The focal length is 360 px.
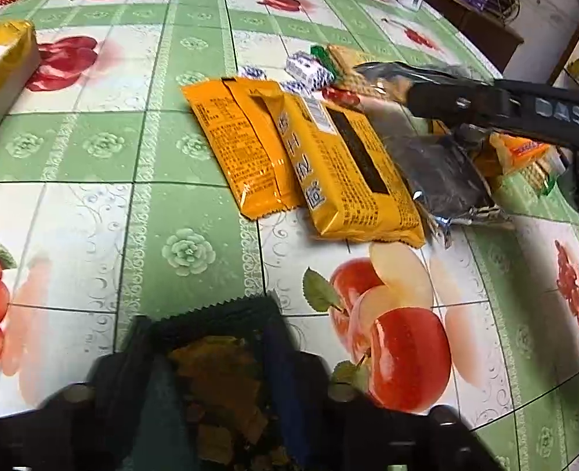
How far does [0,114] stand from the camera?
154 millimetres

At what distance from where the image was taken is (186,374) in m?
0.122

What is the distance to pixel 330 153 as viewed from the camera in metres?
0.162

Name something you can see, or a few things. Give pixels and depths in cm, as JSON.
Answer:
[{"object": "fruit-print tablecloth", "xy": [168, 177], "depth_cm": 17.0}, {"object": "dark green snack packet", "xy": [237, 427], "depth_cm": 11.6}, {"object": "silver foil bag", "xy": [447, 177], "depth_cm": 20.0}]

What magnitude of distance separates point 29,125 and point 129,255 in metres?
0.114

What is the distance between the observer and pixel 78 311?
12.1cm

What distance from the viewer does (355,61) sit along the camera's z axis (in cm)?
26.4

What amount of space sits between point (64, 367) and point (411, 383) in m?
0.146

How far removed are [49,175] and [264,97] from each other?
0.396 ft

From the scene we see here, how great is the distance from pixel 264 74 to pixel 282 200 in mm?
125

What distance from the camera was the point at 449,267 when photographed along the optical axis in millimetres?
195

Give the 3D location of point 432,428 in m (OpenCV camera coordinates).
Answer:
(0.038, 0.046, 0.074)

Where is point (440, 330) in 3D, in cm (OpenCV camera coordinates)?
(7.9, 4.7, 16.9)

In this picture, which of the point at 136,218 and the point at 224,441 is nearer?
the point at 224,441

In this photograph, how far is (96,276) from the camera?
0.131m

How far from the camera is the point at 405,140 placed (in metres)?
0.216

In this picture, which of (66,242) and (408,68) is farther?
(408,68)

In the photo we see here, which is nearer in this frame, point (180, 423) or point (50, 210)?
point (180, 423)
